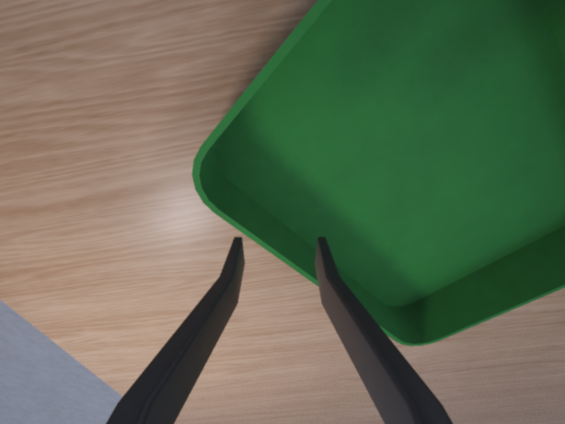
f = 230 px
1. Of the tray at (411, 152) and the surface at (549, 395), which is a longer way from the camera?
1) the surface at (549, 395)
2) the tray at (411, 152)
1
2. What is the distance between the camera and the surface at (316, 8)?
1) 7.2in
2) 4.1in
2
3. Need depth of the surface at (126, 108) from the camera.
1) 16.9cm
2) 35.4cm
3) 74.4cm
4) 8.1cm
1
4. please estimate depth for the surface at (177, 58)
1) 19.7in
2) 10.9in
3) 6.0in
3
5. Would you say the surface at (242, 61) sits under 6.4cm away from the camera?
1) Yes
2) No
2
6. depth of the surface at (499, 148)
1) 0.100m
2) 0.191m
2
